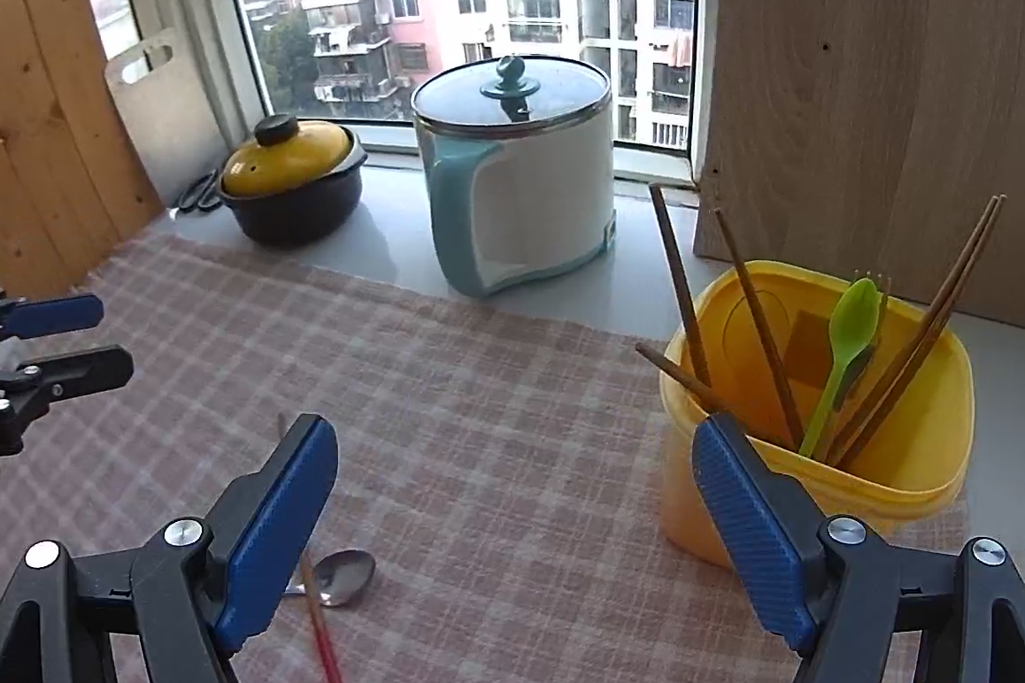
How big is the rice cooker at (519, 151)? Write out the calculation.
Physical size ≈ 18.4 cm
Edges: (505, 57), (540, 277)
Apparent size = sqrt((540 - 505)^2 + (277 - 57)^2) = 223 px
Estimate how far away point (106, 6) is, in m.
0.53
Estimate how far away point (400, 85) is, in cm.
66.9
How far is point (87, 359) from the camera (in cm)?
17.1
